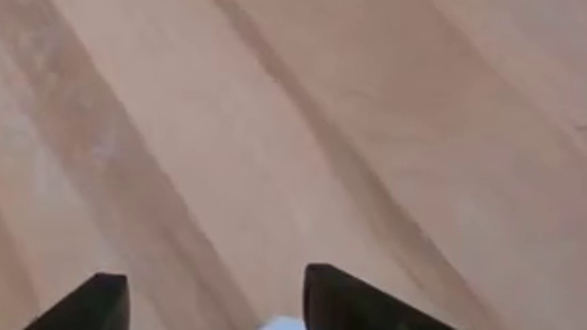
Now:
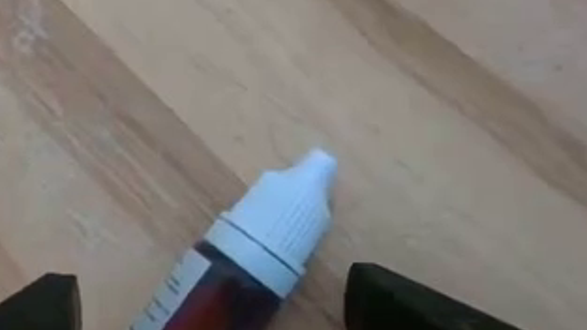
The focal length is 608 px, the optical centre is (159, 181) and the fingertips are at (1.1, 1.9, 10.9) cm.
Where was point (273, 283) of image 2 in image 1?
out of view
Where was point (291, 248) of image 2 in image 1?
out of view
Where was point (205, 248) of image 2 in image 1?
out of view
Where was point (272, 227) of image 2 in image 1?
out of view
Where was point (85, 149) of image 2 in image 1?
[134, 256]
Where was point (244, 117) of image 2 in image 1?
[268, 264]
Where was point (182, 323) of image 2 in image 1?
out of view
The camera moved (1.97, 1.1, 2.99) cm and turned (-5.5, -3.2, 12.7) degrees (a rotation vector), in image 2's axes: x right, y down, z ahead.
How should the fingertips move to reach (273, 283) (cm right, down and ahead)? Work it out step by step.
Same point in image 1: out of view, so can't triangulate
Depth by eye ~ 9.5 cm
Right of the camera = (x - centre x) * depth / focal length = (273 - 159) * 9.5 / 608 = 1.8 cm
Down from the camera = (y - centre y) * depth / focal length = (283 - 181) * 9.5 / 608 = 1.6 cm
From the fingertips = (right, down, depth) - fingertips = (1.8, 1.6, 9.5) - (1.1, 1.9, 10.9) = (0.7, -0.3, -1.4) cm
Between the fingers? yes
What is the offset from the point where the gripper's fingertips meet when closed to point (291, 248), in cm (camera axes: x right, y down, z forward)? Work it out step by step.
Same point in image 1: out of view, so can't triangulate
Depth by eye ~ 9.6 cm
Right of the camera = (x - centre x) * depth / focal length = (291 - 159) * 9.6 / 608 = 2.1 cm
Down from the camera = (y - centre y) * depth / focal length = (248 - 181) * 9.6 / 608 = 1.1 cm
From the fingertips = (right, down, depth) - fingertips = (2.1, 1.1, 9.6) - (1.1, 1.9, 10.9) = (1.0, -0.8, -1.3) cm
Between the fingers? maybe
